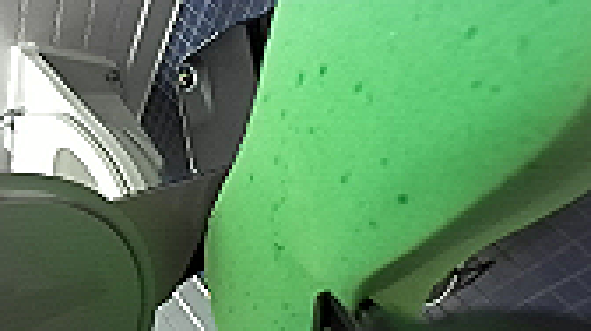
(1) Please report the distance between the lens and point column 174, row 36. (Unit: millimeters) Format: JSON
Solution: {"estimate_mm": 1084}
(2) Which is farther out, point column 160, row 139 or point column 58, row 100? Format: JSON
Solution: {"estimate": "point column 160, row 139"}
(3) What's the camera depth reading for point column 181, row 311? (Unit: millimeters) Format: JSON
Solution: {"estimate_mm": 1121}
